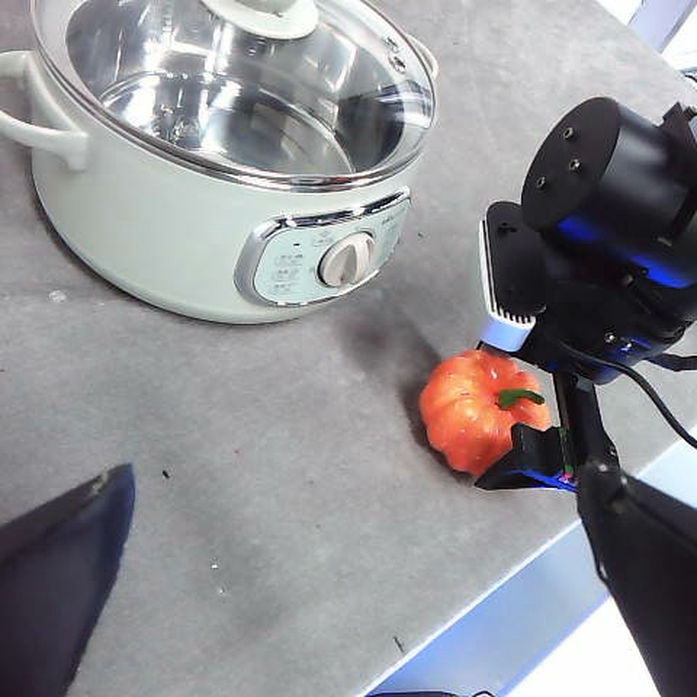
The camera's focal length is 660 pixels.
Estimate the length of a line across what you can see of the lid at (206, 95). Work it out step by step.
True span ≈ 22.2 cm
Opposite edges: (74, 95), (433, 95)
Apparent span = 433 − 74 = 359 px
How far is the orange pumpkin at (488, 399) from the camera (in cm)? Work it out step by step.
True span ≈ 7.5 cm
Opposite edges: (430, 441), (525, 373)
Apparent span = √((525 − 430)² + (441 − 373)²) = 117 px
Depth = focal length × true span ÷ apparent span = 660 × 7.5 ÷ 117 = 42.3 cm
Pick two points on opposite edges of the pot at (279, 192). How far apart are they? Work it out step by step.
True span ≈ 23.2 cm
Opposite edges: (32, 161), (417, 161)
Apparent span = 417 − 32 = 385 px
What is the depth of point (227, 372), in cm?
43.1
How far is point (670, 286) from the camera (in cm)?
31.5
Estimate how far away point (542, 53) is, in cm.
83.4
